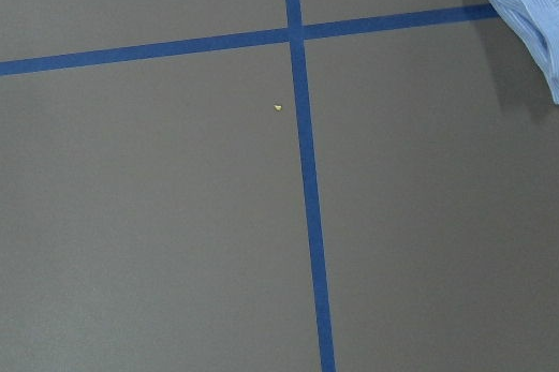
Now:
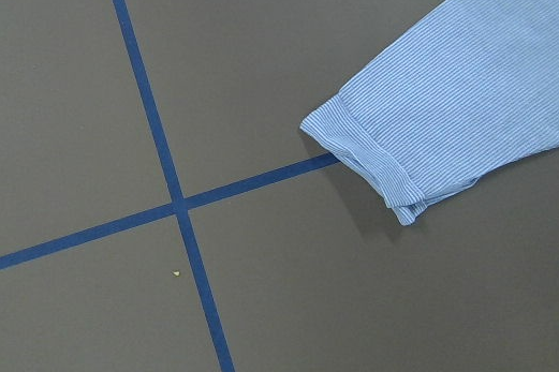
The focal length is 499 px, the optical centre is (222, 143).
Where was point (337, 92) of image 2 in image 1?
out of view
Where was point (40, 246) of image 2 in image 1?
[131, 48]
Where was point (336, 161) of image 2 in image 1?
[493, 15]
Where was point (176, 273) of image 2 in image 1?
[277, 108]
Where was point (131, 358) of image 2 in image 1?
[212, 186]
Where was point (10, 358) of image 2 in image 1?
[84, 160]
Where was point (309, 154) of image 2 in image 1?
[463, 1]
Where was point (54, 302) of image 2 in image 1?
[138, 112]
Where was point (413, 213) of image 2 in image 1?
out of view
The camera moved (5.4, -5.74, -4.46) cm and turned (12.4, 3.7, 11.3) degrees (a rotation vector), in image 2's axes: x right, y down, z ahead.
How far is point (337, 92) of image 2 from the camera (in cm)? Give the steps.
In image 1: out of view, so can't triangulate
Depth by eye ≈ 41.1 cm
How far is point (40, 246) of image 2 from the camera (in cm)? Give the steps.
In image 1: (131, 48)
Lens distortion: small
Without the rotation = (131, 48) rotated by (-12.4, -3.7, -11.3) degrees = (92, 179)
Shift in y = 179 - 246 = -67 px
Pixels from centre = 179 - 143 = 36 px
Depth = (focal length × move down - pixels from centre × move ahead) / shift = (499 × (-5.74) - 36 × (-4.46)) / (-67) = (-2864.26 - (-160.56)) / (-67) = -2703.7 / (-67) = 40.4 cm
